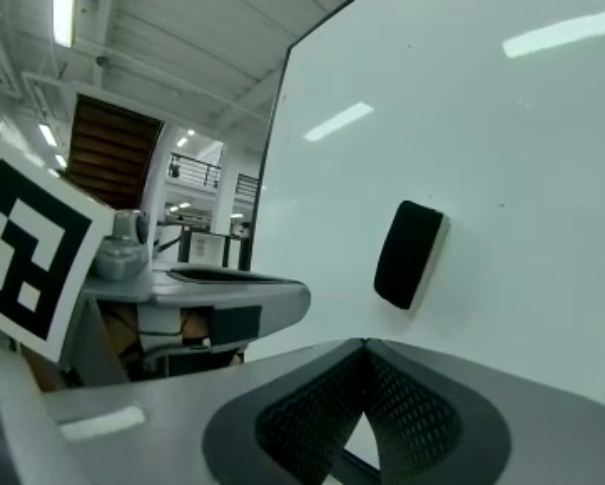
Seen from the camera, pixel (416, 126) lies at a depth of 255 mm.
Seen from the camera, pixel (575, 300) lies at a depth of 122 mm.
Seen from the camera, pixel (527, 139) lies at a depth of 156 mm.
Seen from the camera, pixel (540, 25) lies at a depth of 127 mm.
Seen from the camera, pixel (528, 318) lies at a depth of 154 mm.
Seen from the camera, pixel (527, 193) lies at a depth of 158 mm.
